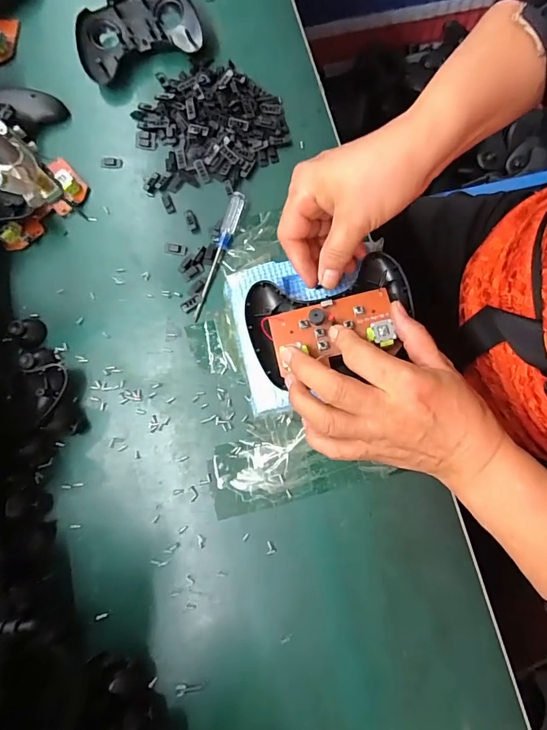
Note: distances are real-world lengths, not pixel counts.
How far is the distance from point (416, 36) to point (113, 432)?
1.238 m

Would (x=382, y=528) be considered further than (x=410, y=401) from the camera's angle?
Yes

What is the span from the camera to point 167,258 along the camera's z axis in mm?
384

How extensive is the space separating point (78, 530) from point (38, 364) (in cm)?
13.6

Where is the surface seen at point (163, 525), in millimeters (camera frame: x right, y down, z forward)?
(-77, 118, 345)

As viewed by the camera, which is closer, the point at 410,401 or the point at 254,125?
the point at 410,401

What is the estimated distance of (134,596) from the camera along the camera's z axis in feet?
1.122

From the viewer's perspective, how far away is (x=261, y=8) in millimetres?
415

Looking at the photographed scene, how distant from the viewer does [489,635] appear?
0.955ft

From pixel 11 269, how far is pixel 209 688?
1.235ft

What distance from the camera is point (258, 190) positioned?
0.379m

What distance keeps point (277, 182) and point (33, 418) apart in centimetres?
28.1

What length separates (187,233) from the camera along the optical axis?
38.4cm

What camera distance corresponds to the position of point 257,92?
391 millimetres

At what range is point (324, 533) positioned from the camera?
1.057ft

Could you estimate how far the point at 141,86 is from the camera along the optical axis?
424mm

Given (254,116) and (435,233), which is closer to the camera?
(254,116)

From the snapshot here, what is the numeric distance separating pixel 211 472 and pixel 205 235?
202 millimetres

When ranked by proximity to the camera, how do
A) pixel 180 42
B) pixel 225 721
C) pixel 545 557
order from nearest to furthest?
pixel 545 557 < pixel 225 721 < pixel 180 42

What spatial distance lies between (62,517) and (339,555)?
0.214m

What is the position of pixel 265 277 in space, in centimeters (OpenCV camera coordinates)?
(-0.3, -7.5, 34.7)

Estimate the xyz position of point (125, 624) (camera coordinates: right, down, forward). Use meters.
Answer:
(-0.101, 0.183, 0.339)

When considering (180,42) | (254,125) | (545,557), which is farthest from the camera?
(180,42)
